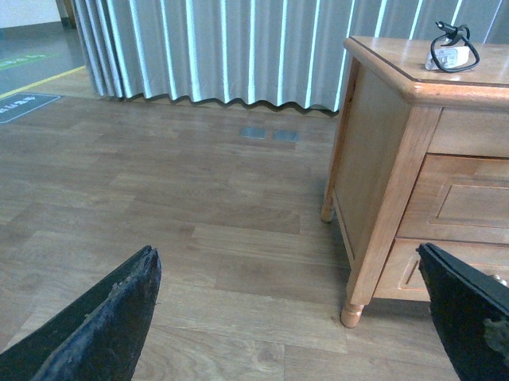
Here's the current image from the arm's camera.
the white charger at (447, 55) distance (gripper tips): 0.44 metres
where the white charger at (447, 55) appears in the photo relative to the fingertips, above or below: above
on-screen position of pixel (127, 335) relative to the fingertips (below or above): below
